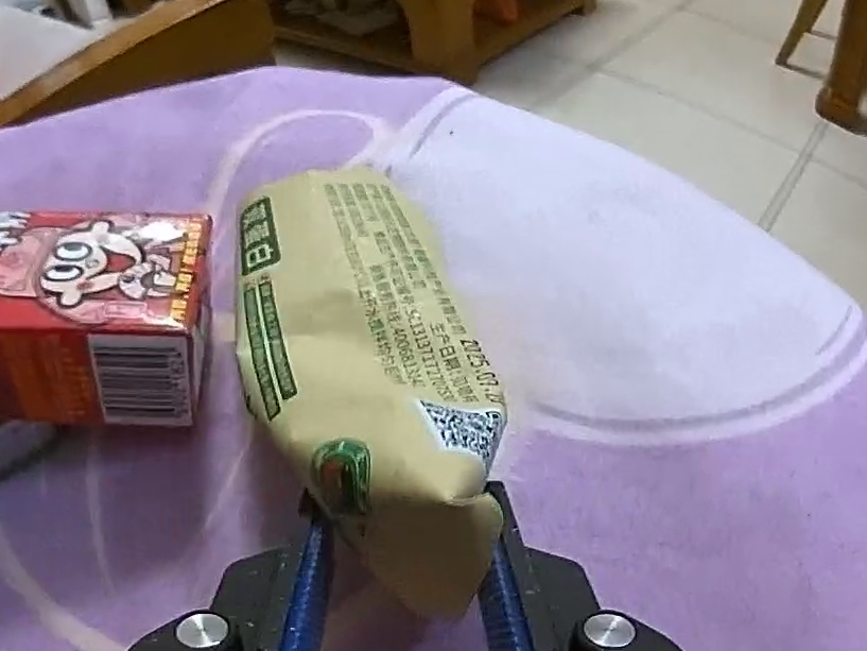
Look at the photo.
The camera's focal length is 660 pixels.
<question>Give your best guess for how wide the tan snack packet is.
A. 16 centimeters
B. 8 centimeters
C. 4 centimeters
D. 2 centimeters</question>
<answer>C</answer>
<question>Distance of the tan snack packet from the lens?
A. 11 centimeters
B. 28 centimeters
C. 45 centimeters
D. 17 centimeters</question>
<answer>A</answer>
